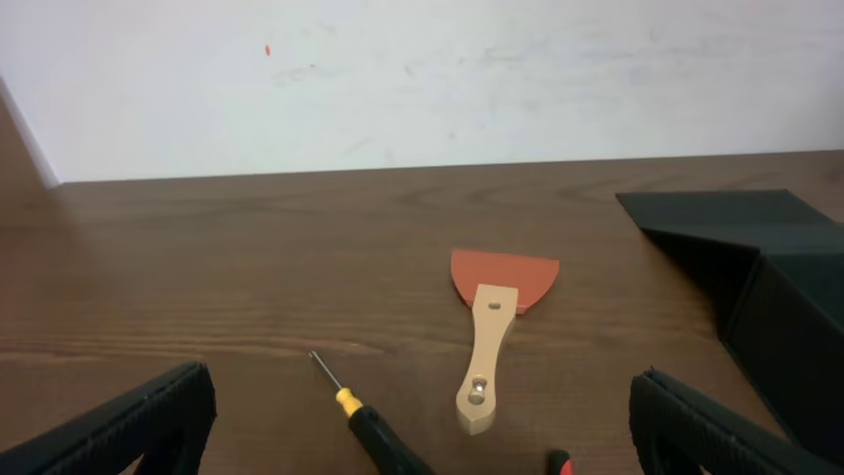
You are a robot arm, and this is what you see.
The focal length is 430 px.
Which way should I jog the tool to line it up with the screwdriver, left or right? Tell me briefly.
Looks like left.
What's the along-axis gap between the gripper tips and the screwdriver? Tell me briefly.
10.8cm from the fingertips.
